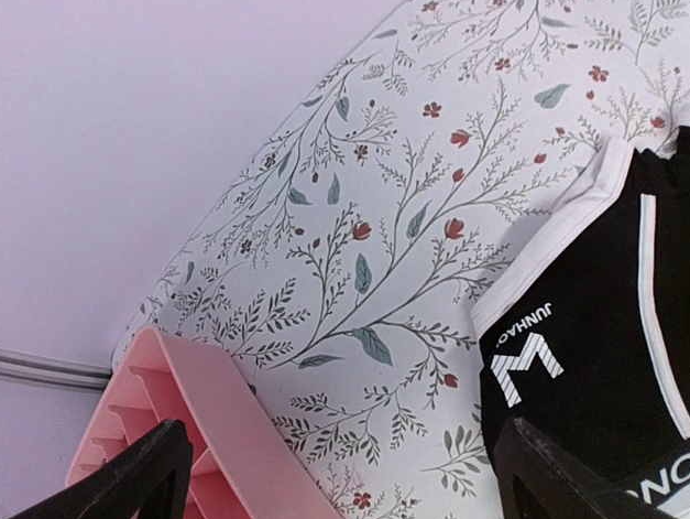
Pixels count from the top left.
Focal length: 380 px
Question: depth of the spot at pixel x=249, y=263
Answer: 34.9 centimetres.

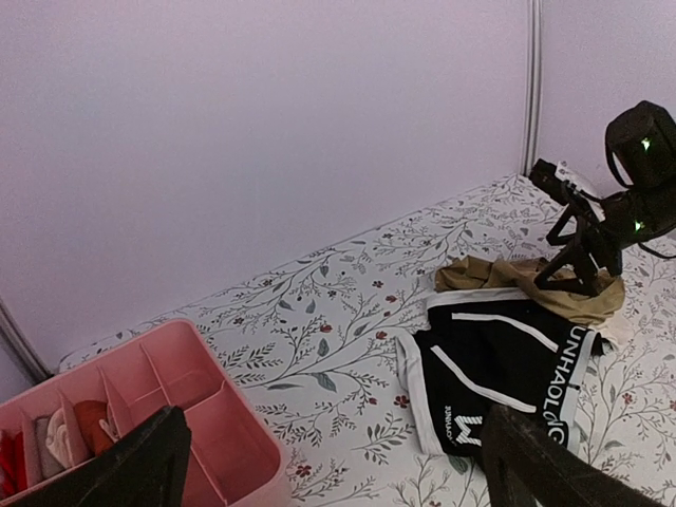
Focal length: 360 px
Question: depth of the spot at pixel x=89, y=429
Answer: 28.5 centimetres.

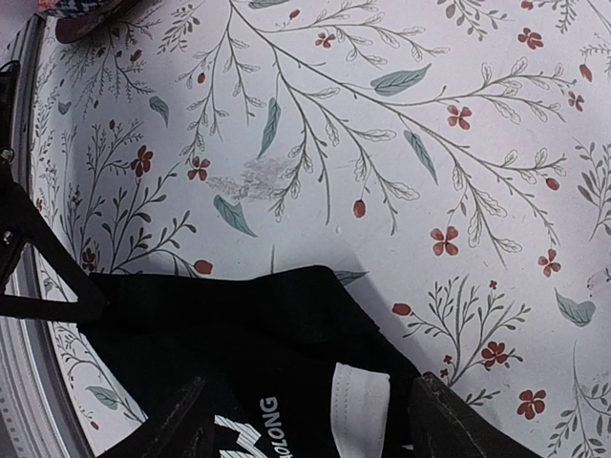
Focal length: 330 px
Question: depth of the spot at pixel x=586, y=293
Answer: 11.4 centimetres.

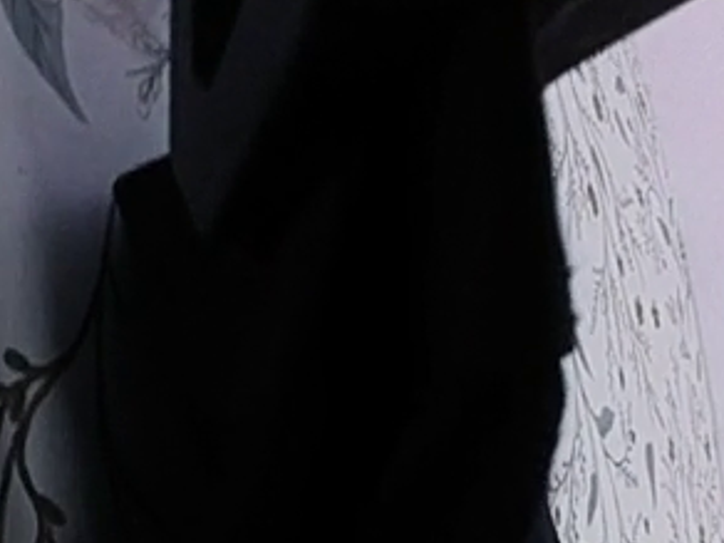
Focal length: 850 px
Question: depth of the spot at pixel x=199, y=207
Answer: 8.0 centimetres.

